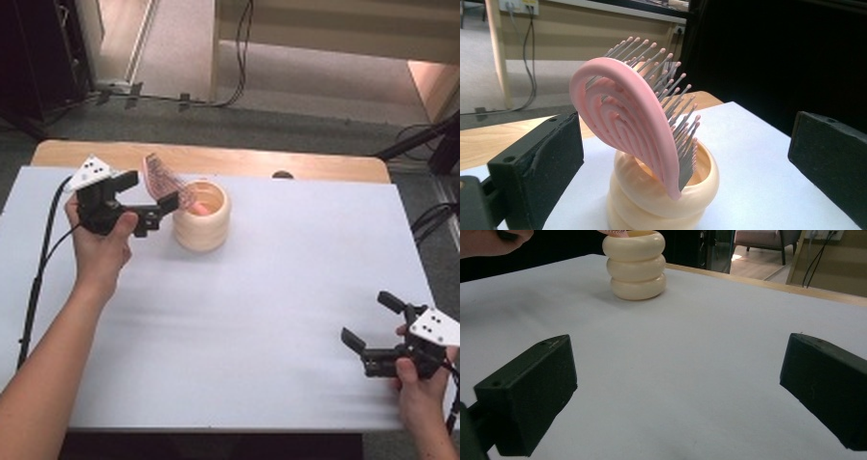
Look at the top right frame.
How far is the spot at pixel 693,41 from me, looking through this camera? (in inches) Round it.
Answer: 55 in
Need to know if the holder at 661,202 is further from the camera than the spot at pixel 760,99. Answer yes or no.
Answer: no
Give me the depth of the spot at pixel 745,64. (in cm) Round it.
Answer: 127 cm
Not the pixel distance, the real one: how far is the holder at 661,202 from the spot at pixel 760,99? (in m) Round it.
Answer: 1.22 m
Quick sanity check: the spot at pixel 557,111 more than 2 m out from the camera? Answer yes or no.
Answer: no
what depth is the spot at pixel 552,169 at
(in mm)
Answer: 70 mm
